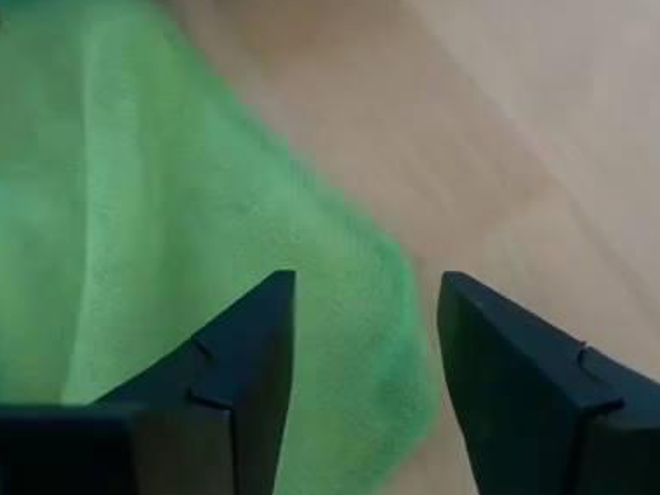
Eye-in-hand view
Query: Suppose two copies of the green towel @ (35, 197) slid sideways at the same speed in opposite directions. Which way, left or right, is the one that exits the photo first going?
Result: left
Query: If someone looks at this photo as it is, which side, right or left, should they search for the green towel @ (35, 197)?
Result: left
